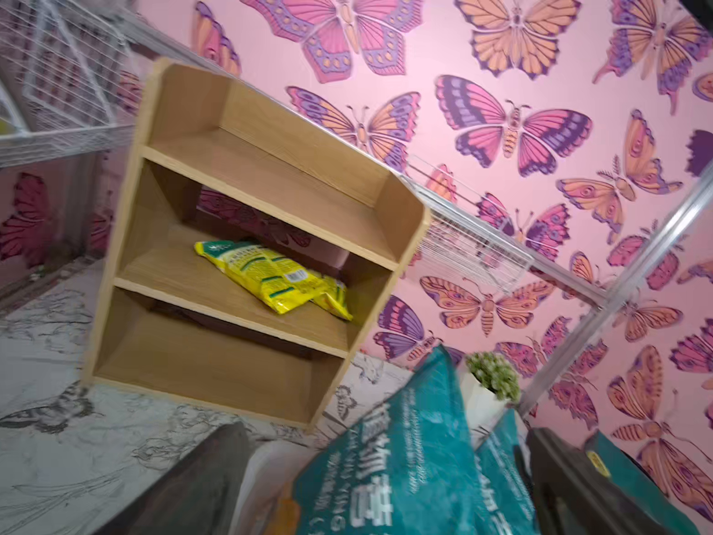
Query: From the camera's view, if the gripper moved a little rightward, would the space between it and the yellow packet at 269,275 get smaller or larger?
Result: Larger.
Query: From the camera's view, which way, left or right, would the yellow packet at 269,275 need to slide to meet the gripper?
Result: Right.
